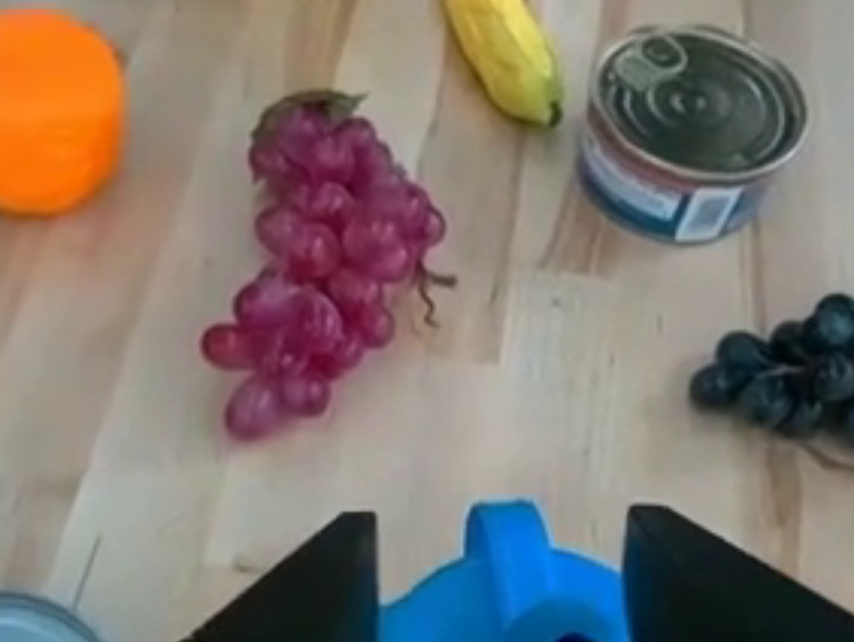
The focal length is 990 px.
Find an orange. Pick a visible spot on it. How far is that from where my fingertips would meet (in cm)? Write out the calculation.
Where the fingertips would meet: pixel (523, 561), depth: about 10.9 cm
Orange: pixel (19, 95), depth: about 34.2 cm
Ahead = object depth - fingertip depth = 34.2 - 10.9 = 23.3 cm
Right of the fingertips: about -15.3 cm
Down from the fingertips: about -12.2 cm
Straight-line distance = sqrt(ahead^2 + right^2 + down^2) = sqrt(23.3^2 + (-15.3)^2 + (-12.2)^2) = 30.4 cm
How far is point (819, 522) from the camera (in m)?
0.342
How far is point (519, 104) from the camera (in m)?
0.418
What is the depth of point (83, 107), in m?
0.351
